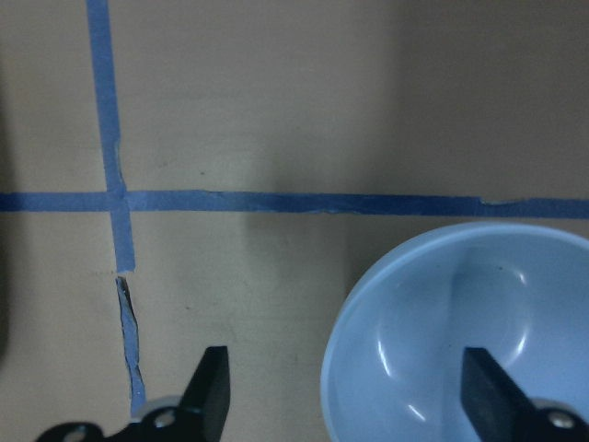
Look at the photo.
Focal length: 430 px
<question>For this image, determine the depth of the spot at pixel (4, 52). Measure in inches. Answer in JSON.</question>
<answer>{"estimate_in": 7.7}</answer>
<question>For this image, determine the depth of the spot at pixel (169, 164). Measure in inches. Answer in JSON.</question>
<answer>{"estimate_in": 8.1}</answer>
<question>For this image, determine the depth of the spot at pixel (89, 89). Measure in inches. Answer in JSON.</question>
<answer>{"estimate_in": 7.8}</answer>
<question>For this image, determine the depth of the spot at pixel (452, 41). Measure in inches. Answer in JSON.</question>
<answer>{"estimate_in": 7.3}</answer>
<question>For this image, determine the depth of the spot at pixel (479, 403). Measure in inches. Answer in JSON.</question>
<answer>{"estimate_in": 5.6}</answer>
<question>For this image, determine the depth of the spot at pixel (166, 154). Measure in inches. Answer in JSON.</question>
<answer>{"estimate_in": 8.1}</answer>
